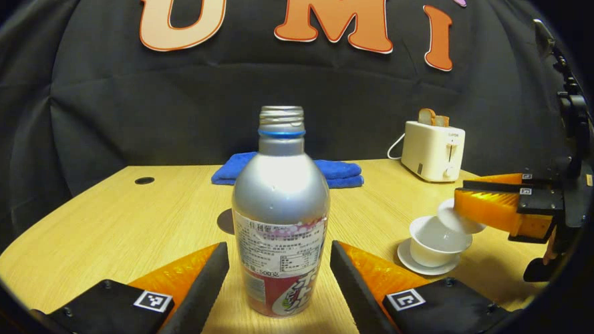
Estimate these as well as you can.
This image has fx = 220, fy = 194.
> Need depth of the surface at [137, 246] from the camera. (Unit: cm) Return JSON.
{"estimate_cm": 20.1}
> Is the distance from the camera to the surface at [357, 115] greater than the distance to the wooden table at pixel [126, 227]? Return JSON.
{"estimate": true}
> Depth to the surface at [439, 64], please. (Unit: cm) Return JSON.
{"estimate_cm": 53.0}
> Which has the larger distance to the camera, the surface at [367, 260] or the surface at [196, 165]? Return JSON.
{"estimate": "surface at [196, 165]"}
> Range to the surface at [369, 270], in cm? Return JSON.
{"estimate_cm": 10.5}
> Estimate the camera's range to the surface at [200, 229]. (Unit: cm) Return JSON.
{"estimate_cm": 26.9}
